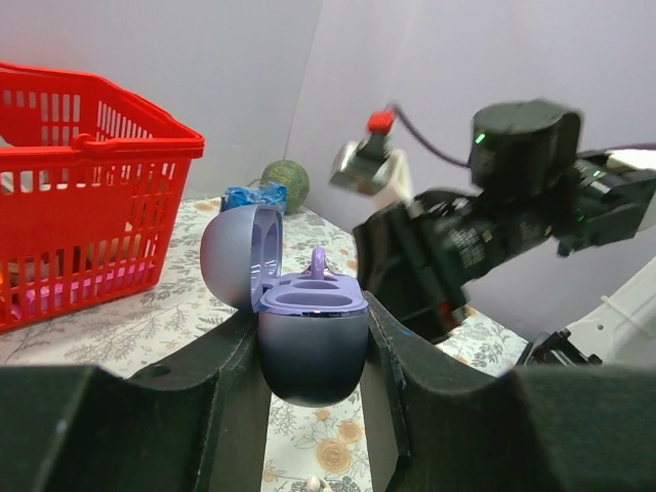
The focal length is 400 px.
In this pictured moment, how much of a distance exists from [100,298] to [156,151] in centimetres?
22.2

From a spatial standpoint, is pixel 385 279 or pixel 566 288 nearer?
pixel 385 279

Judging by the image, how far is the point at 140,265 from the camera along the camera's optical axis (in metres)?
0.555

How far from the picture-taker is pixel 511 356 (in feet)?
2.305

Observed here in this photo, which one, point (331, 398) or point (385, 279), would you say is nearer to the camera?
point (331, 398)

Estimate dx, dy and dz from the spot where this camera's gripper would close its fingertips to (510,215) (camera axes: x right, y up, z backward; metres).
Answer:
(0.147, 0.044, -0.155)

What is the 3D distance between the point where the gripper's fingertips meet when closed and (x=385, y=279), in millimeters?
137

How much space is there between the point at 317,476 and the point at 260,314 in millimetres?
386

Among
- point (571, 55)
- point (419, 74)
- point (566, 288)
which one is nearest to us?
point (571, 55)

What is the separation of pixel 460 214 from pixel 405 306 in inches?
3.39

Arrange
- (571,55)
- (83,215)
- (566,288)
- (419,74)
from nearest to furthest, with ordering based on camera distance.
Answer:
(83,215) → (571,55) → (566,288) → (419,74)

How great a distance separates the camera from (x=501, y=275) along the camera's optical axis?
81.7 cm

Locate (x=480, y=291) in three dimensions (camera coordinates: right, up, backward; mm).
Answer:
(340, -89, -851)

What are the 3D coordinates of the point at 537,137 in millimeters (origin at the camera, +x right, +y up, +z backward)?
(143, 74, -262)

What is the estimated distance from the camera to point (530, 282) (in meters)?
0.787

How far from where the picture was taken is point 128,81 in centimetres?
70.7

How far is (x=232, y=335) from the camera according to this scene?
9.8cm

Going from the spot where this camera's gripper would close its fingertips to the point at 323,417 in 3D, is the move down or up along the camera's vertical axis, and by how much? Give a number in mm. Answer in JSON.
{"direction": "down", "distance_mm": 184}

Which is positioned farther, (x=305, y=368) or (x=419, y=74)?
(x=419, y=74)

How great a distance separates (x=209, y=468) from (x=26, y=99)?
713mm

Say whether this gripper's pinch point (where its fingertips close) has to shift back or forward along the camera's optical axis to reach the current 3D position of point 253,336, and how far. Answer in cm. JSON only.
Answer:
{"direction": "back", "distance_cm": 4.8}

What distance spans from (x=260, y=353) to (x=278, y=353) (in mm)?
10

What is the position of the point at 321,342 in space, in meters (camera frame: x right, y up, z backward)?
(0.000, -0.021, -0.090)

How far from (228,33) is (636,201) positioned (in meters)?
0.762

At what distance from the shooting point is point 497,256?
302 millimetres

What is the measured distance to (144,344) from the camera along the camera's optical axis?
506mm

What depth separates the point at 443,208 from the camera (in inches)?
12.14
